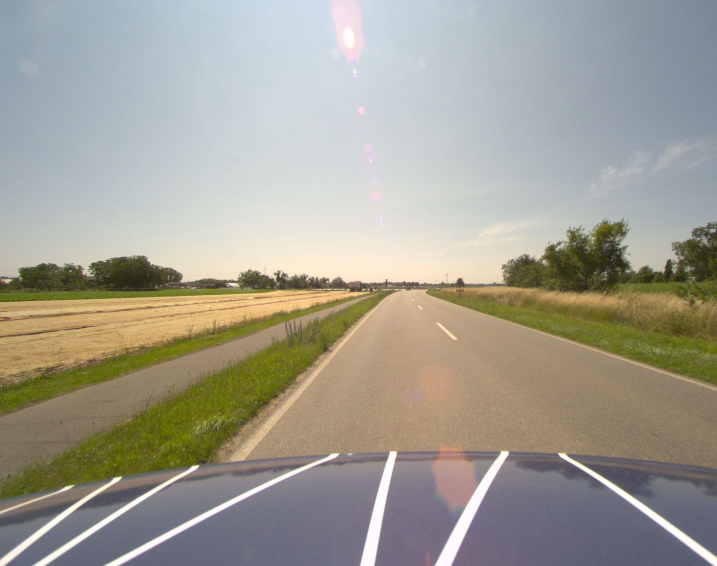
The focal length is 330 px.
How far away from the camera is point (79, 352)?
1230cm

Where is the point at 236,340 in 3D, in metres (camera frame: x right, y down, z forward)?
(-4.62, 2.27, 13.45)

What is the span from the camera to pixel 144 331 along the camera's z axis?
18776 millimetres

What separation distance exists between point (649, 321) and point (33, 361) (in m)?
19.9

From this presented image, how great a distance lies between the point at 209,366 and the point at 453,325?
8488 mm

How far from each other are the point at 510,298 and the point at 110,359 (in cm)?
2364

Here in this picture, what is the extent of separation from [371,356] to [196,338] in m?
8.76

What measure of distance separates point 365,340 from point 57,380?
7.18 m

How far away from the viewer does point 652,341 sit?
8.05 meters

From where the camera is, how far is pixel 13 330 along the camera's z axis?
65.0 ft

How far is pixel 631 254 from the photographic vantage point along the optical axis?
20067 millimetres

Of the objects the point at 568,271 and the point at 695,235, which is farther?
the point at 695,235

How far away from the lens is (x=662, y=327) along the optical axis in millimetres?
9487

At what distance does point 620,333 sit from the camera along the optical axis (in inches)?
382

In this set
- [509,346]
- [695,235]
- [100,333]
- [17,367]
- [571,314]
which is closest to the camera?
[509,346]

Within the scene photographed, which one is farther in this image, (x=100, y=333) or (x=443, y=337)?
(x=100, y=333)

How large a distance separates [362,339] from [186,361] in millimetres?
5054

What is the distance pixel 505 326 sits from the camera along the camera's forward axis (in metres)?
12.5

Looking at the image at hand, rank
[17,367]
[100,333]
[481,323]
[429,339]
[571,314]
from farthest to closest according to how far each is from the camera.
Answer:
[100,333] → [571,314] → [481,323] → [17,367] → [429,339]

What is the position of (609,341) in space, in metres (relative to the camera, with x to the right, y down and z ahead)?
(6.87, 1.61, 8.27)

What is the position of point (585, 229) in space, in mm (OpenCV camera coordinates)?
(15917, -3694, 21395)

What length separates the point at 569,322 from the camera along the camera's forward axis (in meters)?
12.7

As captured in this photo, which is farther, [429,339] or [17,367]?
[17,367]
